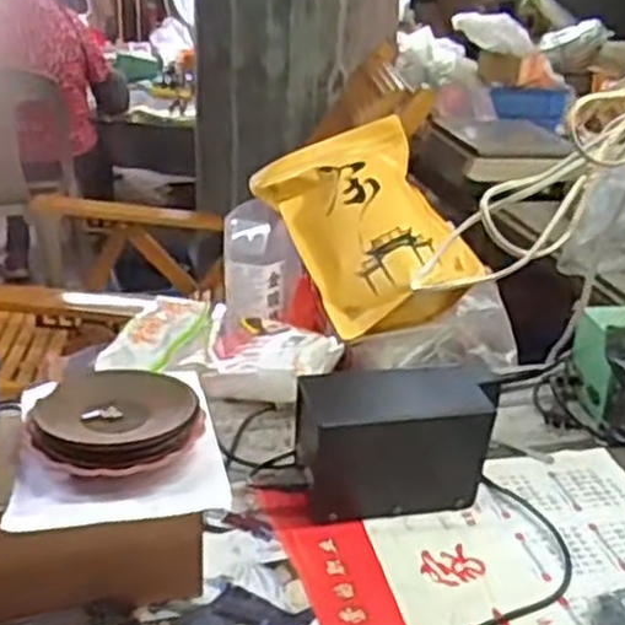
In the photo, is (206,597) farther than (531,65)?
No

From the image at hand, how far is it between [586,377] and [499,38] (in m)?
1.29

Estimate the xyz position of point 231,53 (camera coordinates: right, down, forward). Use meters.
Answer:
(-0.170, -0.545, 1.840)

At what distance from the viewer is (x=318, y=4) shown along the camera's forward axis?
5.799 ft

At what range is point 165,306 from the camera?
1040mm

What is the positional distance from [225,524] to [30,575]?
0.567 feet

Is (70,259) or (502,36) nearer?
(502,36)

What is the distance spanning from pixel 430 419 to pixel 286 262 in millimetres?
419

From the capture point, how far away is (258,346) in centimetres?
93.5

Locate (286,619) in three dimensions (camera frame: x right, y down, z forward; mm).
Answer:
(-19, 230, 658)

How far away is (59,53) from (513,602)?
78.46 inches

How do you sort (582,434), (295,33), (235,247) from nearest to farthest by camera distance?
1. (582,434)
2. (235,247)
3. (295,33)

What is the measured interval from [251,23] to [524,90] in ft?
2.37

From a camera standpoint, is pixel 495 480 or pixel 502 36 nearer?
pixel 495 480

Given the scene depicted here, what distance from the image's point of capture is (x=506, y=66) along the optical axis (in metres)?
2.02

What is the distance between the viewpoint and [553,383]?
3.098ft

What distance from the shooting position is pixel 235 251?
109.4cm

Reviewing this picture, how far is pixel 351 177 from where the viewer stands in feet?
3.54

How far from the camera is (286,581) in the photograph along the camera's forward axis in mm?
694

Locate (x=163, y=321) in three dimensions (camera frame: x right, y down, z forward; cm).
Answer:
(-17.1, 1.0, 101.1)

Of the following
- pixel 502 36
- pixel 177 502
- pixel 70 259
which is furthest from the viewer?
pixel 70 259

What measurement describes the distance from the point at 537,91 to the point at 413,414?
1565 millimetres

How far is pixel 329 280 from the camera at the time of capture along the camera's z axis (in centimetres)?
104.7
